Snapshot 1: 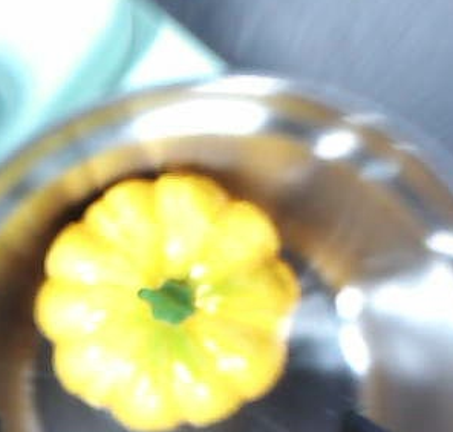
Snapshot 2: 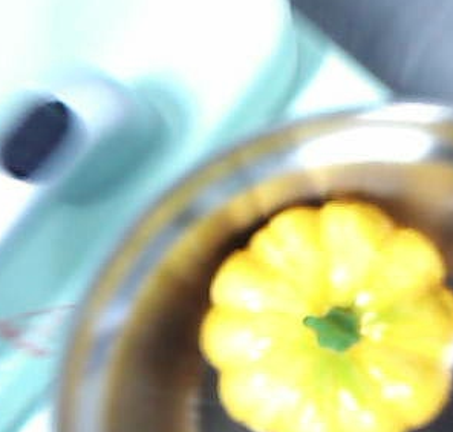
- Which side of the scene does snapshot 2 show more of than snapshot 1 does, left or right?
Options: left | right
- left
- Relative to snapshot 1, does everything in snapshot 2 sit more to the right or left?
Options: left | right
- right
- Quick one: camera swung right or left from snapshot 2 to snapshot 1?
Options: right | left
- right
